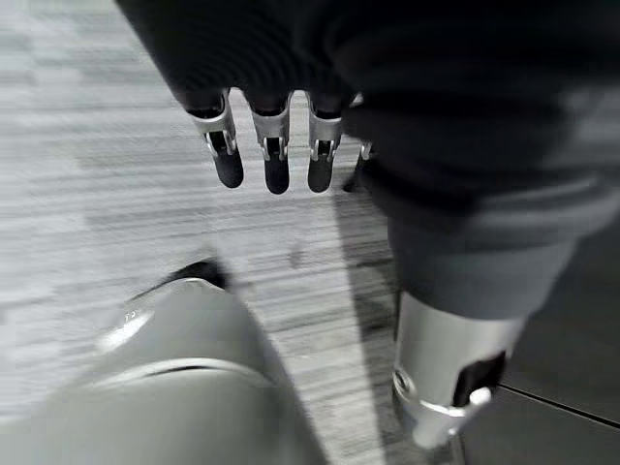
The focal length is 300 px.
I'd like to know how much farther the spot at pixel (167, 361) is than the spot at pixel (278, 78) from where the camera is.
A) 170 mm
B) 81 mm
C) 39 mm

B

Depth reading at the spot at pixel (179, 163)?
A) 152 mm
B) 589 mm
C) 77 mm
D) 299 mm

B

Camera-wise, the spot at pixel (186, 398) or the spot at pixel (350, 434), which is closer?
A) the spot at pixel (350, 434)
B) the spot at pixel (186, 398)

B

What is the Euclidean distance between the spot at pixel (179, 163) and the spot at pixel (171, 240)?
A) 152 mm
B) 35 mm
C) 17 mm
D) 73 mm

A

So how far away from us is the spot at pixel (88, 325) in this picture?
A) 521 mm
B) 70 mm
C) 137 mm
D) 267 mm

A

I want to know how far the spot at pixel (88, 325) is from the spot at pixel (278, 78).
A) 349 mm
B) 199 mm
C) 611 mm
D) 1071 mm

C

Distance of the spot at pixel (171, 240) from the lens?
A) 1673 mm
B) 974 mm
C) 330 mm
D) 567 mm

D

